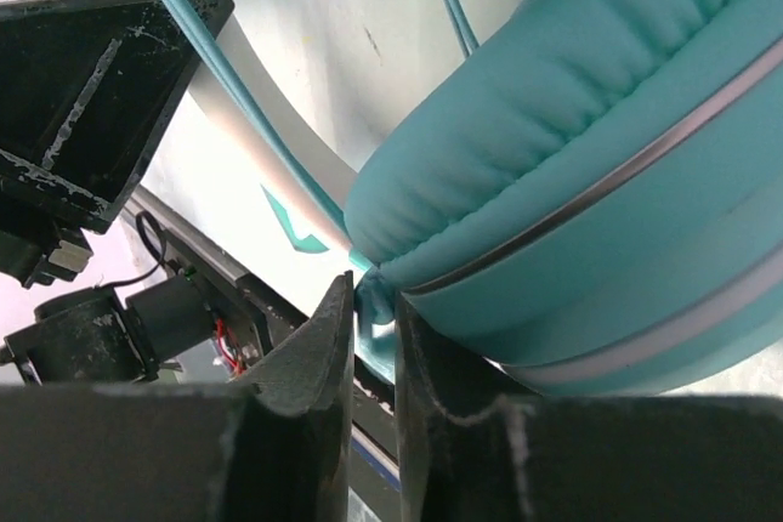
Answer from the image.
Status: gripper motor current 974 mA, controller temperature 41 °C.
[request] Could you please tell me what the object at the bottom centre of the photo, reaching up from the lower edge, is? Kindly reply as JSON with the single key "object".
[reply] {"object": "gripper jaws"}
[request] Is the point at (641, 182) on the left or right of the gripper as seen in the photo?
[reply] right
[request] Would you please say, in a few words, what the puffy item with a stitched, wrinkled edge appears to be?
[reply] A padded headphone cushion
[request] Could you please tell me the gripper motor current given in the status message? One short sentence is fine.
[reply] The gripper motor current is 974 mA.
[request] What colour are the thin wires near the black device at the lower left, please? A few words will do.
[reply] Mostly red
